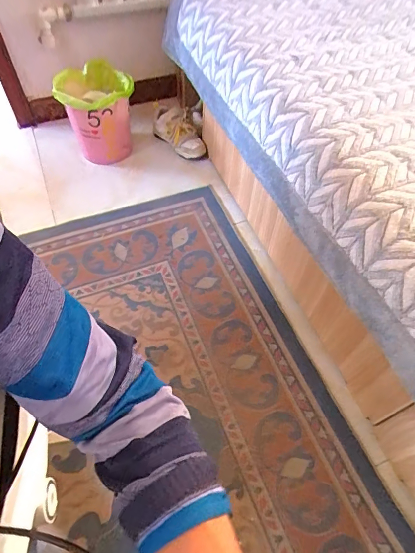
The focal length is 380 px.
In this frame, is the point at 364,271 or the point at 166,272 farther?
the point at 166,272

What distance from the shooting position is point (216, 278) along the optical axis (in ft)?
3.889

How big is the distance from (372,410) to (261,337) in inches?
12.97

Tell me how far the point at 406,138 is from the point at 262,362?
24.76 inches

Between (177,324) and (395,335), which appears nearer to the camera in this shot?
(395,335)

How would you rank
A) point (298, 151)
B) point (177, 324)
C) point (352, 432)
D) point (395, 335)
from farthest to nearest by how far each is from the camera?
point (177, 324) > point (352, 432) > point (298, 151) > point (395, 335)

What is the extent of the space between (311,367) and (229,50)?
885 mm

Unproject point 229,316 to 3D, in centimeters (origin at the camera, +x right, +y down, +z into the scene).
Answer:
(6.5, 12.0, 111.5)

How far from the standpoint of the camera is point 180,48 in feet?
4.041

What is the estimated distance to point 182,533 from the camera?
23.2cm

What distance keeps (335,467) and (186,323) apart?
514 mm

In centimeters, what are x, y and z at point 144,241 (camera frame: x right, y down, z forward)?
(-21.1, -11.6, 126.7)

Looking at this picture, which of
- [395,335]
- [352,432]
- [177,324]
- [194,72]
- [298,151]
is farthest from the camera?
[194,72]

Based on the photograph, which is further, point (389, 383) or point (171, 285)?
point (171, 285)

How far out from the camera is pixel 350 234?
70.2 cm

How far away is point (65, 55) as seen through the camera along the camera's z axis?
1.438 m

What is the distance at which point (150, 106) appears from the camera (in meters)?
1.507

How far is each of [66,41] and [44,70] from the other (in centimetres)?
14.0

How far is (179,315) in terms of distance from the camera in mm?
1091

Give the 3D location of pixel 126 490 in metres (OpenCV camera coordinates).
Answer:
(-0.056, 0.148, 0.260)

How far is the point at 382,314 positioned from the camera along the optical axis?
25.64 inches

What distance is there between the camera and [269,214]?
56.16 inches

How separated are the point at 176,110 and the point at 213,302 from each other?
2.725 ft
